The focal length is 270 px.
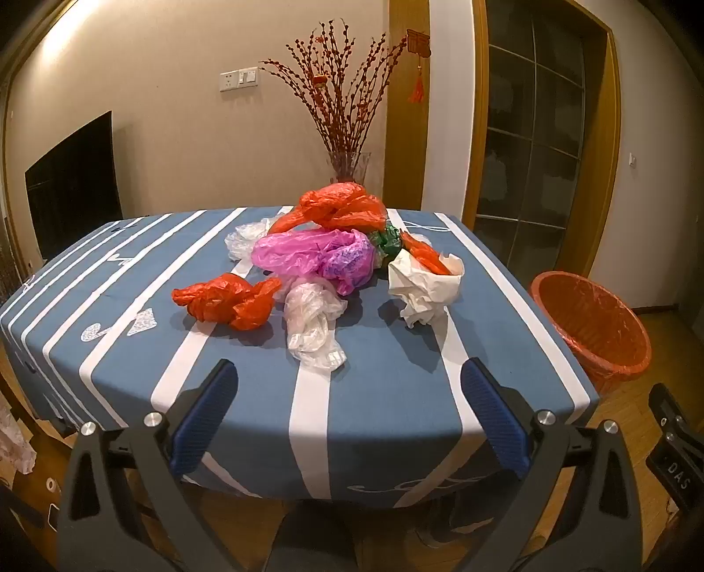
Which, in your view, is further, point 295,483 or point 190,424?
point 295,483

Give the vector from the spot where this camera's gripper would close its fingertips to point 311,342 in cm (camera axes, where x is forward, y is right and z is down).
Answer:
(11.0, -3.6, 1.5)

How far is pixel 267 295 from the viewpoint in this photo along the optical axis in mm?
254

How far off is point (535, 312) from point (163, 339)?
0.460 m

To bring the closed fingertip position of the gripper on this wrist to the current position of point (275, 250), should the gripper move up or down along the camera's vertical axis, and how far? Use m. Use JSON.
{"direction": "up", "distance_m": 0.079}

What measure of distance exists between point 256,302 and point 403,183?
0.925 metres

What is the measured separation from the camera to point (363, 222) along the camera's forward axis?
0.318 m

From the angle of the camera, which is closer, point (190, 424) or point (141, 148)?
point (190, 424)

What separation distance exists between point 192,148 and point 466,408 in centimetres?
127.5

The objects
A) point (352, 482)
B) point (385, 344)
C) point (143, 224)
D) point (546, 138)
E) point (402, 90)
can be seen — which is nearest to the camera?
point (352, 482)

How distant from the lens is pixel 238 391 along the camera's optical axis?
0.199 metres

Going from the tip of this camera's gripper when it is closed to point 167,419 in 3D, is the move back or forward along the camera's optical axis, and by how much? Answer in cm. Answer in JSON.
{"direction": "back", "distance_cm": 6.9}

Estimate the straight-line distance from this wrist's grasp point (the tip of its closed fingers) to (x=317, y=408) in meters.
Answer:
0.089

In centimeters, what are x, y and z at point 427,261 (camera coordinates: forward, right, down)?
(29.2, 8.5, -3.0)

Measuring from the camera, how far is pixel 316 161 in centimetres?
98.3

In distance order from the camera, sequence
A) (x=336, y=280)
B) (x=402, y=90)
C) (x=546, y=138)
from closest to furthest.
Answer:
(x=336, y=280)
(x=402, y=90)
(x=546, y=138)

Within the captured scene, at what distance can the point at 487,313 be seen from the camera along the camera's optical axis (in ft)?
1.002

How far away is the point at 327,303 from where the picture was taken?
0.276 metres

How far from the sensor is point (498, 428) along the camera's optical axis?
71mm

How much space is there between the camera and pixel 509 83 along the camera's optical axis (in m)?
0.943

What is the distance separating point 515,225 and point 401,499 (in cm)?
162.5

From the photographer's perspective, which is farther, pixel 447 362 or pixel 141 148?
pixel 141 148

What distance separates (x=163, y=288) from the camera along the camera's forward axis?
0.324m

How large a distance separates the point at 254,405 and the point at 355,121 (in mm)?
746

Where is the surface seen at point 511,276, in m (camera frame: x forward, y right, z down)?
(0.390, 0.264, -0.018)

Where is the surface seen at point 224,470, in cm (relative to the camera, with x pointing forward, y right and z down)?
(19.7, -12.3, 17.7)

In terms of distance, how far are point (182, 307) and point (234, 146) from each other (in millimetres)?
919
